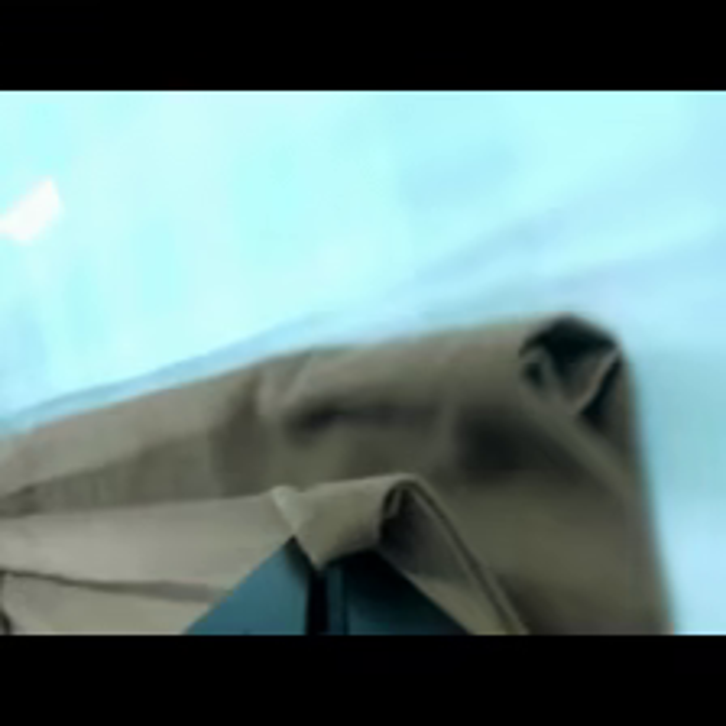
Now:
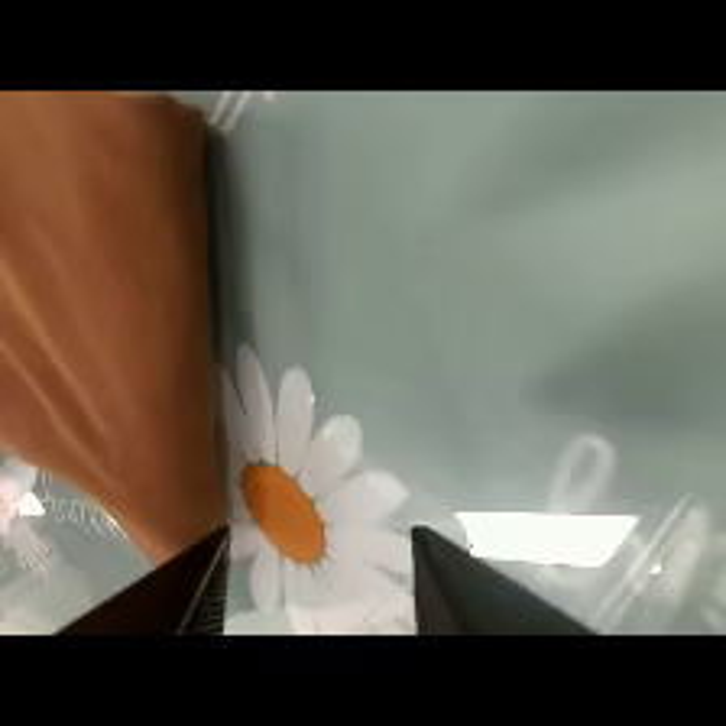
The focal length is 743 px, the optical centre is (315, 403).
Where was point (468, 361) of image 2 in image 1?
out of view
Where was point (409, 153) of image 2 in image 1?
out of view
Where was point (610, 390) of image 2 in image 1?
out of view
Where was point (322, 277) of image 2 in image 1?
out of view
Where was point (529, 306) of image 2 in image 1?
out of view
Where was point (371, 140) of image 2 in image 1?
out of view
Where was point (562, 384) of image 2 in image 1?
out of view
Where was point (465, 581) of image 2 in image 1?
on the gripper
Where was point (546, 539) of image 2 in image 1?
out of view
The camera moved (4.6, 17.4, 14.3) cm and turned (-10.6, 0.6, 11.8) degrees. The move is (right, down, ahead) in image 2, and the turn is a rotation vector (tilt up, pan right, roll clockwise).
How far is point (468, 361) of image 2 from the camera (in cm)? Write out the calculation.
Match in image 1: out of view, so can't triangulate
Depth by eye: about 17.0 cm
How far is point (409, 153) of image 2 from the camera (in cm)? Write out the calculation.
Match in image 1: out of view, so can't triangulate
Depth by eye: about 15.6 cm
